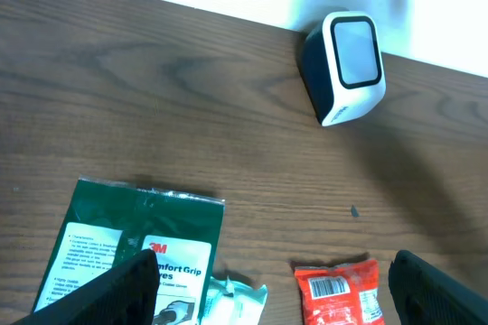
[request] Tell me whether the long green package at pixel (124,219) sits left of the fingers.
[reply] Yep.
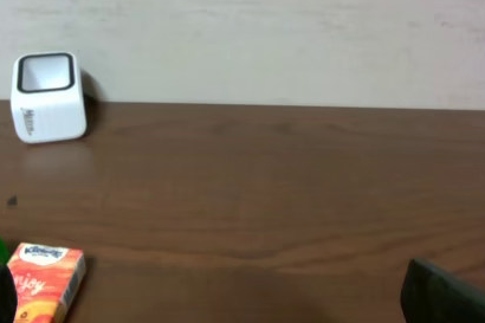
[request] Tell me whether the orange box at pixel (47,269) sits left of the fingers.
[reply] Yep.
